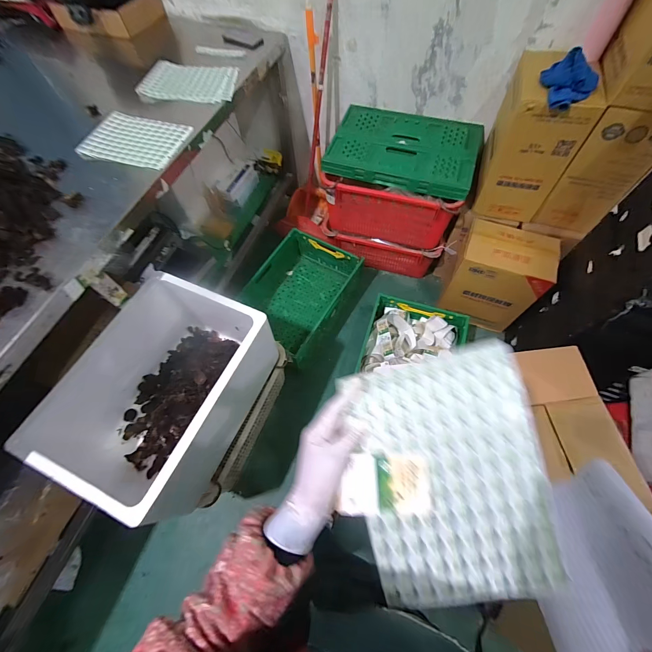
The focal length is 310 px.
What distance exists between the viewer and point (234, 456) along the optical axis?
39.66 inches

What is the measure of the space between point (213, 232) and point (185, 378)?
32.11 inches

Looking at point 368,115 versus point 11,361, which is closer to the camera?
point 11,361

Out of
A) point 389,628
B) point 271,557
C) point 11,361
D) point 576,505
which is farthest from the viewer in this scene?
point 11,361

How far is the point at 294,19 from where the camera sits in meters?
1.182

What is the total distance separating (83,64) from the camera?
1311mm

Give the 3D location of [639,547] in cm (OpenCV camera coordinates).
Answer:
(44.2, 31.2, 43.0)

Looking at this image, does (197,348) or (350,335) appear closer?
(197,348)

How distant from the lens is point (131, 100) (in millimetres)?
1356

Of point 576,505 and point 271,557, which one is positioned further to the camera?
point 576,505

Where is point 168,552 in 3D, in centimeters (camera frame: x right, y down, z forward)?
(-59.9, 86.3, 116.3)

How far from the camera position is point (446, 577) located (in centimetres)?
34.5

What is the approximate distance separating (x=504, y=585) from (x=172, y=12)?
201.4cm

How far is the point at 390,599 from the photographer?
1.159ft

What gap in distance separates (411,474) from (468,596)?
15.4cm

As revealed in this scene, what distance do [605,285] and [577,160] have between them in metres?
0.448

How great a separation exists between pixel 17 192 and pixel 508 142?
4.718ft

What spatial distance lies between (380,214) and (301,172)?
677 mm

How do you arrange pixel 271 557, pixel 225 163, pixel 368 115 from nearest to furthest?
pixel 271 557
pixel 368 115
pixel 225 163

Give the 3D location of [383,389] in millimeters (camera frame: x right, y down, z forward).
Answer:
(70, 77, 370)

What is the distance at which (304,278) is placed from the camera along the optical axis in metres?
1.629

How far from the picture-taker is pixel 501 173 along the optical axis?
1.095 metres

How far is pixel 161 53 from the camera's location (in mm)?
1300
